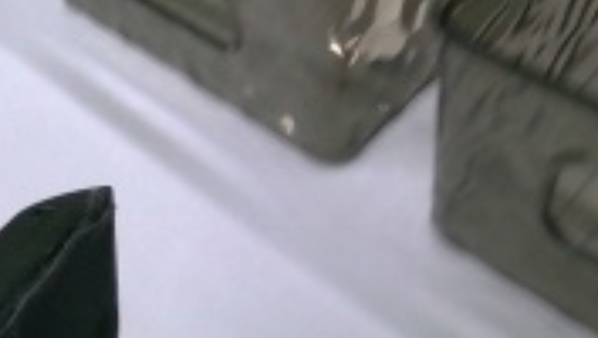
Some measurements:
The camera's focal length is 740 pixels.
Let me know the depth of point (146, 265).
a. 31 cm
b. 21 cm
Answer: b
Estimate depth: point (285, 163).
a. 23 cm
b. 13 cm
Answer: a
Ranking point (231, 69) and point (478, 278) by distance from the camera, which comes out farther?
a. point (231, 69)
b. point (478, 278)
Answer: a
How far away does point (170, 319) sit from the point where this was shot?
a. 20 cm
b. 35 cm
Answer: a
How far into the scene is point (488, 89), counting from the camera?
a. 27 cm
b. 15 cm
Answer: b
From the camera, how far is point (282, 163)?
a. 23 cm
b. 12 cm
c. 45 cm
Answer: a
